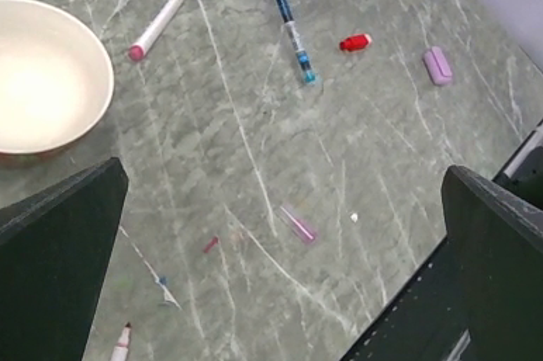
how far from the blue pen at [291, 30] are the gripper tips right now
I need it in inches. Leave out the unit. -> 16.5
